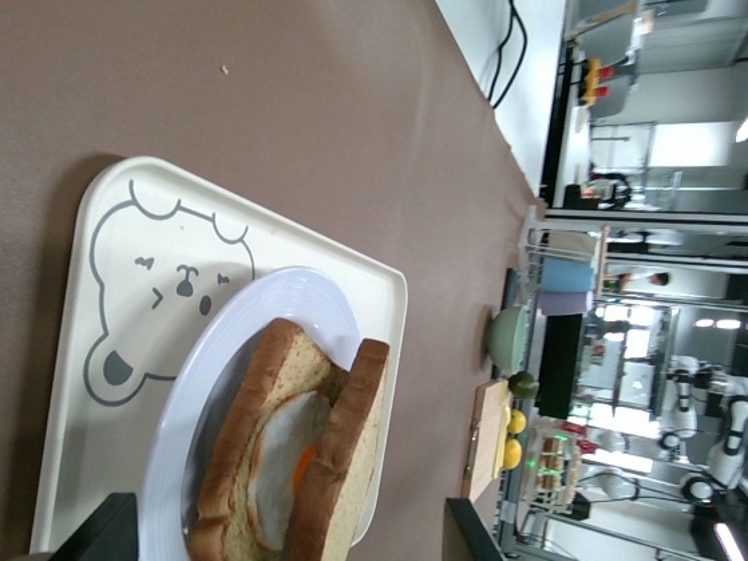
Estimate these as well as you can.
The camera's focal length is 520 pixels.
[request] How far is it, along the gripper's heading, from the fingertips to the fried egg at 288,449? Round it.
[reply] Something like 0.13 meters.
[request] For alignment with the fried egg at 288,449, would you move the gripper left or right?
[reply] Pretty sure it's left.
